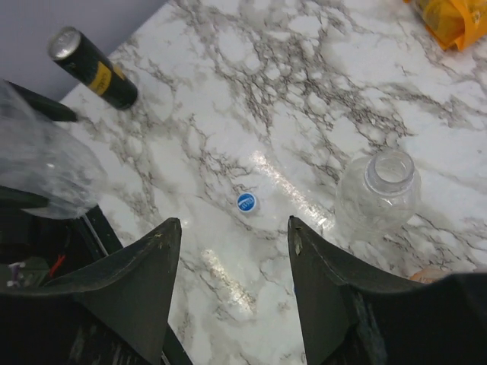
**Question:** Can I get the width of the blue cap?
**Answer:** 2.7 centimetres

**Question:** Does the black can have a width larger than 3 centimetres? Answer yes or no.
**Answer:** yes

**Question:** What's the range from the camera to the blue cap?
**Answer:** 41.3 centimetres

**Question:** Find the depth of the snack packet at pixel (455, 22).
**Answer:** 37.4 centimetres

